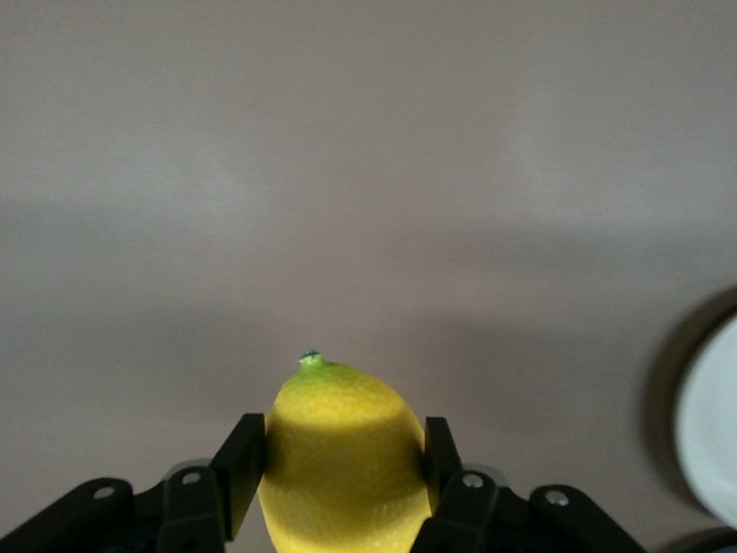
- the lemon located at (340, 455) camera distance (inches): 5.2
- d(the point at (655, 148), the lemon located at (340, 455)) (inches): 12.4
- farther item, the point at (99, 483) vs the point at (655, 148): point at (655, 148)
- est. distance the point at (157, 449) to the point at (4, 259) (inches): 7.0
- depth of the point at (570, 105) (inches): 12.3
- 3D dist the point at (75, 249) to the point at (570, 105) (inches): 14.5
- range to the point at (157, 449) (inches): 13.4
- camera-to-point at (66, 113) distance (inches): 12.1
